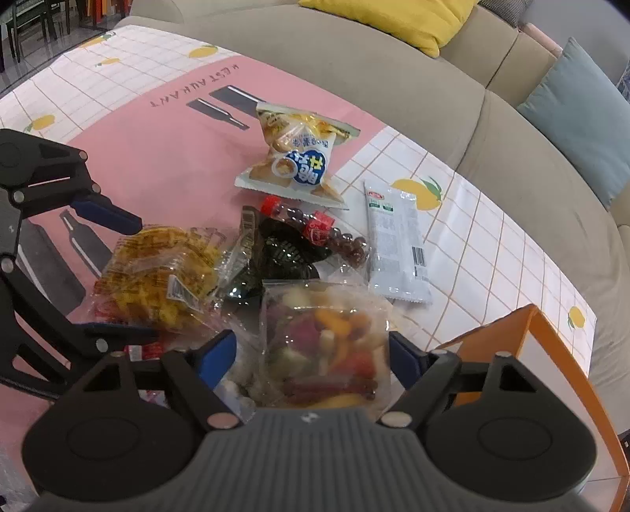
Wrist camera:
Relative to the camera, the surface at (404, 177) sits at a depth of 0.34 metres.
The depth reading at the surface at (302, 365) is 0.13 metres.
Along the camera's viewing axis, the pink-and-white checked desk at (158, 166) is 0.27 metres out.
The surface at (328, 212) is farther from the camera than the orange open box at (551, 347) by 0.15 metres.
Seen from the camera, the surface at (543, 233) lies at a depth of 0.39 metres.
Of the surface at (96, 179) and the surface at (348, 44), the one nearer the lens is the surface at (96, 179).
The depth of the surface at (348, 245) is 0.25 metres.
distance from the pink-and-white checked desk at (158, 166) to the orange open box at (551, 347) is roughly 0.38 metres
